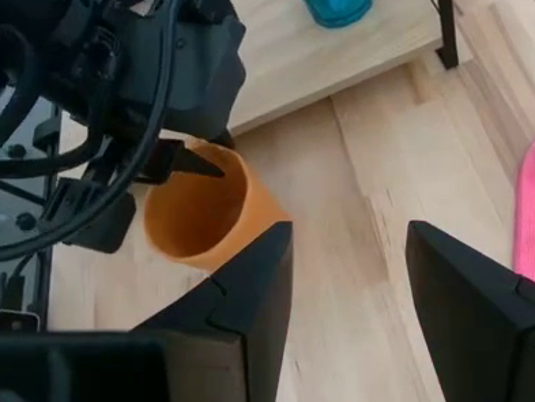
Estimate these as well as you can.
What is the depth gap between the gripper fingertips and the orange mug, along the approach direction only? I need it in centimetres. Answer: About 21.7 centimetres.
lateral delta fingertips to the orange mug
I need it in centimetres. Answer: 9.6 centimetres left.
